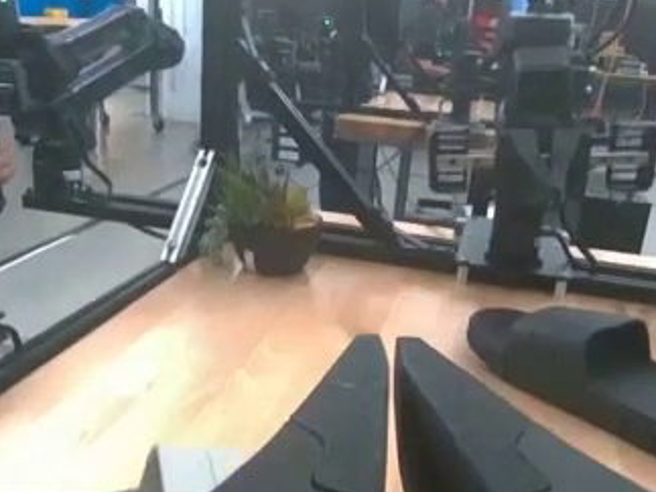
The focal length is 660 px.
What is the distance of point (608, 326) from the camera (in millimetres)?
485

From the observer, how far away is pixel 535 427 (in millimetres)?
75

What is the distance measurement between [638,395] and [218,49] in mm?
541

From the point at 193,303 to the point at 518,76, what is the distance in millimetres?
350

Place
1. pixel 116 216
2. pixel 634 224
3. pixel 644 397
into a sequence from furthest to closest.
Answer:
pixel 634 224
pixel 116 216
pixel 644 397

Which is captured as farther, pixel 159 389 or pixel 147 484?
pixel 159 389

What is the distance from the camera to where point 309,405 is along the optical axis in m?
0.080

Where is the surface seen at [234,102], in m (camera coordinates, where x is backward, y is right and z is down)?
(-0.752, -0.106, -0.161)

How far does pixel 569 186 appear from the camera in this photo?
54.2 centimetres

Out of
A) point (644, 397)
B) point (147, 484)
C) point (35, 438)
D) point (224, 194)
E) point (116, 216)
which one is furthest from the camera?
point (116, 216)

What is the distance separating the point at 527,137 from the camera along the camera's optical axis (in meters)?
0.543

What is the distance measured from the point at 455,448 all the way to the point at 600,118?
0.548 metres

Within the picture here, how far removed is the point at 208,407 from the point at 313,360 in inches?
4.20

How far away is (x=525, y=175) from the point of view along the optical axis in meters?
0.540

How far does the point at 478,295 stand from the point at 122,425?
403 mm

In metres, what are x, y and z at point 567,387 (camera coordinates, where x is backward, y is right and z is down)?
(-0.479, 0.174, 0.103)

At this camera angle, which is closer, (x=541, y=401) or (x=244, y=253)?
(x=541, y=401)

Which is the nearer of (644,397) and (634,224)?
(644,397)

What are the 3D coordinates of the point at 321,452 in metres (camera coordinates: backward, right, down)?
(-0.068, -0.001, 0.021)

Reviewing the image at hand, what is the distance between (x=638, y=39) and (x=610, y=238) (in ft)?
8.458

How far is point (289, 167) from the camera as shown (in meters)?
0.728

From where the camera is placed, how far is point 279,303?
63.6cm

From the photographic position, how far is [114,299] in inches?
23.84
